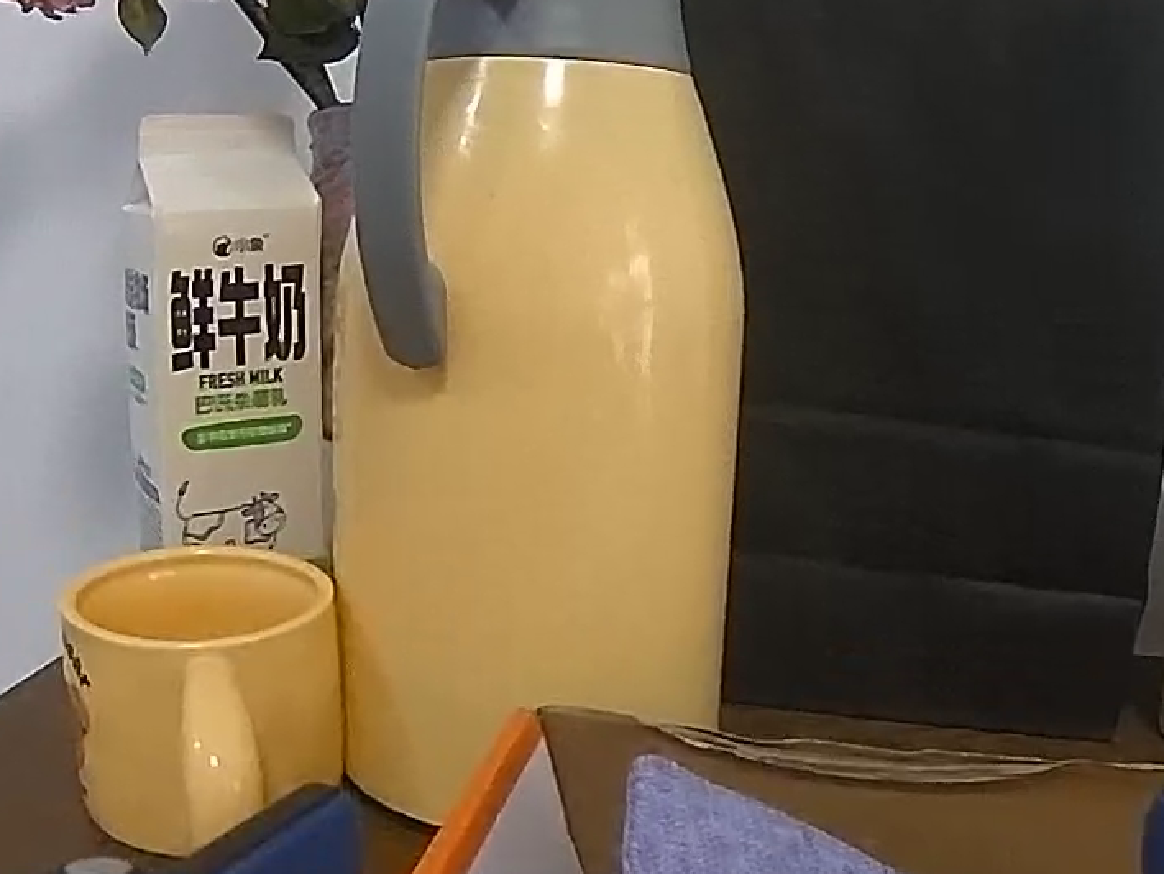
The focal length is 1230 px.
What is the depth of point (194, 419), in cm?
45.4
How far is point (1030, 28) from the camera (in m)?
0.456
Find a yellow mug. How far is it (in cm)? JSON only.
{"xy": [202, 666], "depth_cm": 33.1}
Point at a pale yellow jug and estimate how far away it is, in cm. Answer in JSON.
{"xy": [539, 301], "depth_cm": 35.5}
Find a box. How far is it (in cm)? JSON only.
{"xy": [220, 227], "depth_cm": 44.3}
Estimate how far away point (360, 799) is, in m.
0.407
